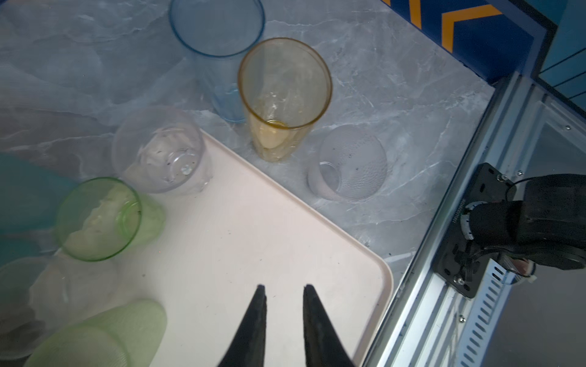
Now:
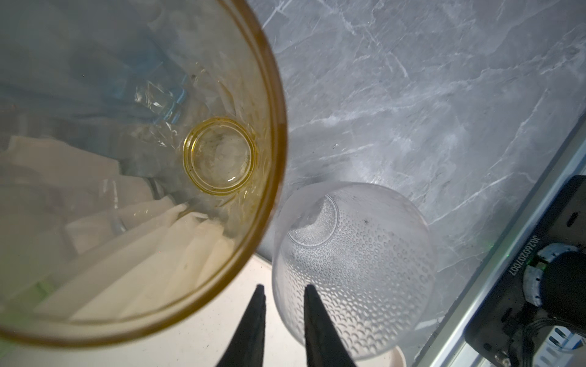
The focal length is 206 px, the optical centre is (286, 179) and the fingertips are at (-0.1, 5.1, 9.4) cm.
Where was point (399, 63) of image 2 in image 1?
[368, 100]
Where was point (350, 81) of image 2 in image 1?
[342, 108]
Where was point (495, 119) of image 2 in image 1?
[425, 130]
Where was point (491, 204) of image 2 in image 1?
[432, 178]
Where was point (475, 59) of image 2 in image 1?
[409, 100]
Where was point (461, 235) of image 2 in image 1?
[417, 196]
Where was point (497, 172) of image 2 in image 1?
[432, 159]
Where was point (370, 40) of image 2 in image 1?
[352, 89]
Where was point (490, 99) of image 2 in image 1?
[421, 120]
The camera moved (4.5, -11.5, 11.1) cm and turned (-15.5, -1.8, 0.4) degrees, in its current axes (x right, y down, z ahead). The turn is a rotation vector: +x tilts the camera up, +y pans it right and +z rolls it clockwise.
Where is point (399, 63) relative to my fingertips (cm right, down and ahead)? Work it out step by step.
Same point in image 1: (368, 100)
Lens distortion: small, but non-square pixels can throw off triangulation
Depth ≈ 18.7 cm
Right of the camera ≈ 10.3 cm
Down from the camera ≈ -9.9 cm
From the fingertips = (right, down, depth) - fingertips = (10.3, -9.9, 18.7) - (-0.1, 5.1, 9.4) = (10.4, -15.0, 9.3) cm
Between the fingers? no
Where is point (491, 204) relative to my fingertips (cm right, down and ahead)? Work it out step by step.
Same point in image 1: (432, 178)
Lens distortion: small
With the camera's turn undone = (432, 178) rotated by (15.5, 1.8, -0.4) degrees = (448, 119)
Shift in y = 119 - 204 = -85 px
Pixels from centre = 119 - 179 = -60 px
Depth = (focal length * move down - pixels from centre * move ahead) / shift = (206 * (-11.5) - (-60) * 11.1) / (-85) = (-2369 - (-666)) / (-85) = -1703 / (-85) = 20.0 cm
Right of the camera ≈ 20.0 cm
Down from the camera ≈ 2.2 cm
From the fingertips = (right, down, depth) - fingertips = (20.0, 2.2, 20.0) - (-0.1, 5.1, 9.4) = (20.1, -2.9, 10.6) cm
Between the fingers? no
